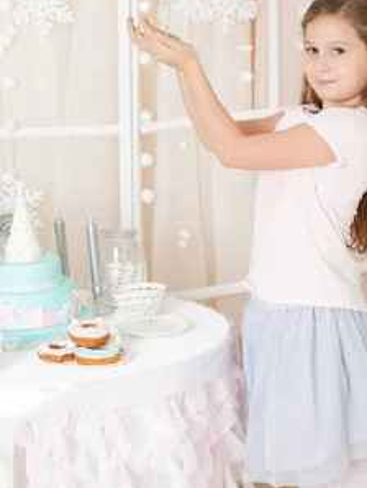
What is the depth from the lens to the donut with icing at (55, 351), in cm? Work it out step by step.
Opposite edges: (37, 352), (74, 352)
Actual size across the line of sight ≈ 6.7 cm
Apparent size = 74 − 37 = 37 px
Focal length ≈ 1340 px
Depth = focal length × actual size ÷ apparent size = 1340 × 6.7 ÷ 37 = 242.6 cm
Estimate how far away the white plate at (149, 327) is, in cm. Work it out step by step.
Opposite edges: (118, 328), (188, 324)
Actual size across the line of sight ≈ 13.7 cm
Apparent size = √((188 − 118)² + (328 − 324)²) = 70 px
Depth = focal length × actual size ÷ apparent size = 1340 × 13.7 ÷ 70 = 262.3 cm
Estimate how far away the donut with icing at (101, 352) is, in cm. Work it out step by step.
Opposite edges: (73, 359), (122, 349)
Actual size across the line of sight ≈ 8.9 cm
Apparent size = √((122 − 73)² + (359 − 349)²) = 50 px
Depth = focal length × actual size ÷ apparent size = 1340 × 8.9 ÷ 50 = 238.5 cm
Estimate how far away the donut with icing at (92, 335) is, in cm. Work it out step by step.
Opposite edges: (67, 332), (111, 333)
Actual size across the line of sight ≈ 7.9 cm
Apparent size = √((111 − 67)² + (333 − 332)²) = 44 px
Depth = focal length × actual size ÷ apparent size = 1340 × 7.9 ÷ 44 = 240.6 cm
